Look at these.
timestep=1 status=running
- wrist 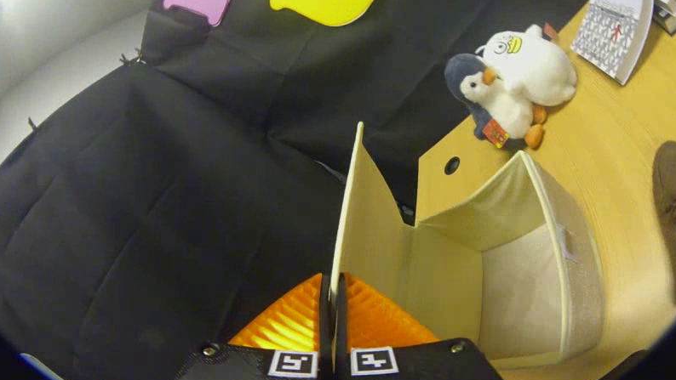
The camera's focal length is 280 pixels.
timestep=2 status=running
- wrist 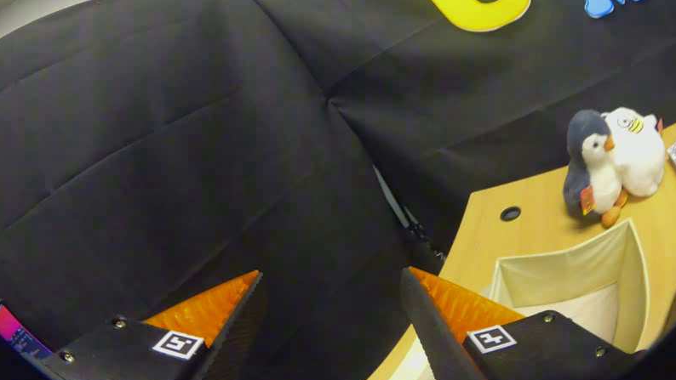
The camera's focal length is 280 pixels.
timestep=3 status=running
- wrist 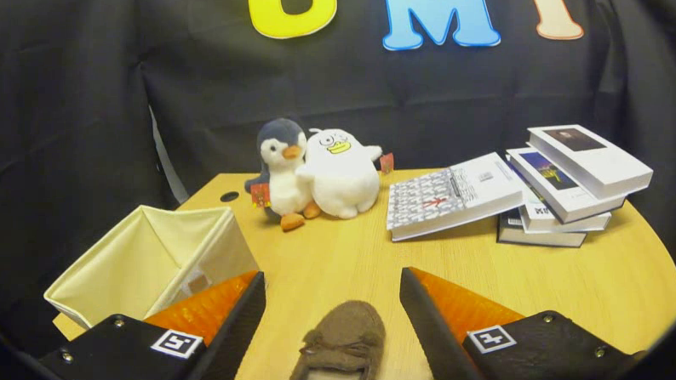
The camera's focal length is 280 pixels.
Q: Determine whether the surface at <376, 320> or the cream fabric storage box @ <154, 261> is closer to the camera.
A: the surface at <376, 320>
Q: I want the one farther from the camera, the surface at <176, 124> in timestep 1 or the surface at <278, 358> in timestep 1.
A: the surface at <176, 124> in timestep 1
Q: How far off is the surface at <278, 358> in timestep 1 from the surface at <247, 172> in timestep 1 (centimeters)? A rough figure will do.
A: approx. 91 centimetres
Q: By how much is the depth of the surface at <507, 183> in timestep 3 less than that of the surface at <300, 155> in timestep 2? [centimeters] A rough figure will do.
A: 39 centimetres
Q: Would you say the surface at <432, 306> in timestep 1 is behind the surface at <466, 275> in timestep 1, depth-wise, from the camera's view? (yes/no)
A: no
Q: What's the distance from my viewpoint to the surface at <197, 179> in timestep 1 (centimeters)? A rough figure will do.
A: approx. 82 centimetres
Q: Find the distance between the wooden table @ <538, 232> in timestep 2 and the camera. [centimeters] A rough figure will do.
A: approx. 49 centimetres
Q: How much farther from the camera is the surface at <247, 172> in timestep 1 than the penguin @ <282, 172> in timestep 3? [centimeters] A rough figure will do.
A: 37 centimetres
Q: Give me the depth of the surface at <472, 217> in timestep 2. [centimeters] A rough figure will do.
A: approx. 72 centimetres
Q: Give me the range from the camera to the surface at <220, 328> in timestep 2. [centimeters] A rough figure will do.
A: approx. 9 centimetres
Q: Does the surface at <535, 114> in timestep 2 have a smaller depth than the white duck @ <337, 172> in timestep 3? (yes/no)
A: no
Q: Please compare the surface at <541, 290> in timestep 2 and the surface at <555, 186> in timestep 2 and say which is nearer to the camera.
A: the surface at <541, 290> in timestep 2
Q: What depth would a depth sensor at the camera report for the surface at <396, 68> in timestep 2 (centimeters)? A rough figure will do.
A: approx. 77 centimetres
